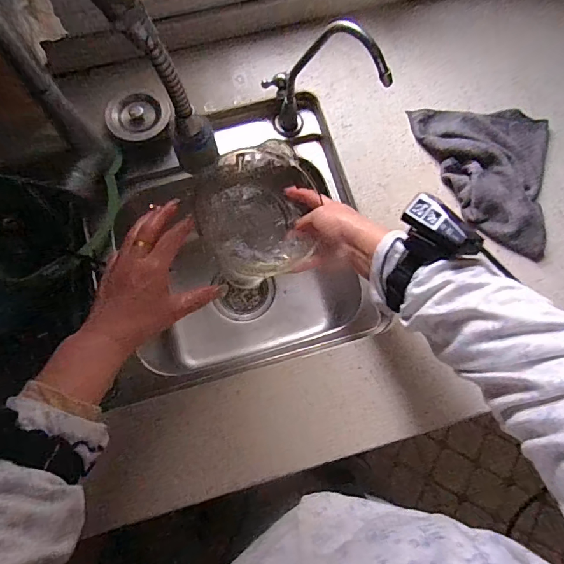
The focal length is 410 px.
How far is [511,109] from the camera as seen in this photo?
0.571 m

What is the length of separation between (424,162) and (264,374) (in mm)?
350

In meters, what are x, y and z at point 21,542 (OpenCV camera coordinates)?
(-0.154, 0.154, 0.245)

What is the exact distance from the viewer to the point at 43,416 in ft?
0.942

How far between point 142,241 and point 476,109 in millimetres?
485

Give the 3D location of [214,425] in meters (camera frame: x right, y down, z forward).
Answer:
(-0.076, 0.162, 0.467)

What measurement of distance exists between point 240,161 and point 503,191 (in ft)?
1.095

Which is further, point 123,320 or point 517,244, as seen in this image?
point 517,244

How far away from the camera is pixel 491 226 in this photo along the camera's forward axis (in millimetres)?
529

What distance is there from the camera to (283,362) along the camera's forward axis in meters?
0.497

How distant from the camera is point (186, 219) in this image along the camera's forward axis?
432 mm

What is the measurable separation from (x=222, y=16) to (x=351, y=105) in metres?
0.231

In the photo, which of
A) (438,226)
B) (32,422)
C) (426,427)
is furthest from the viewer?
(426,427)

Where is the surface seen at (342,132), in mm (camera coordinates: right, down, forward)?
(83, -204, 566)

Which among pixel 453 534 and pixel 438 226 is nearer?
pixel 453 534

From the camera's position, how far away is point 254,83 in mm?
578

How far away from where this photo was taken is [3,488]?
0.252 meters

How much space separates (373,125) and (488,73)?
204mm

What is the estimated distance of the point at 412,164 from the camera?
1.823ft

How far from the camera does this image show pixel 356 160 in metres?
0.556

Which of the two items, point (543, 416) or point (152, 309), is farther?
point (152, 309)

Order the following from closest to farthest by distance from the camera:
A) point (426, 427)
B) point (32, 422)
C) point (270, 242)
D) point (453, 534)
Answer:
1. point (453, 534)
2. point (32, 422)
3. point (426, 427)
4. point (270, 242)

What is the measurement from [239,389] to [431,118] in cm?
44.2
